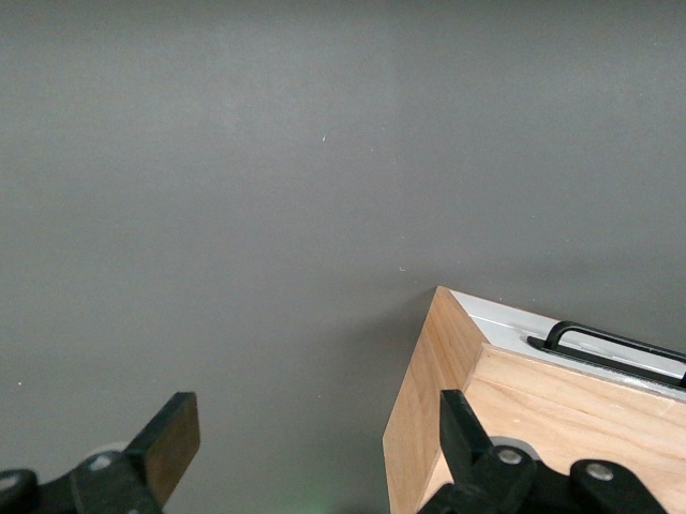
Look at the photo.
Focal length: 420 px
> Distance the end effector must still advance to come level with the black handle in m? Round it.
0.26m
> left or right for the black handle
Right
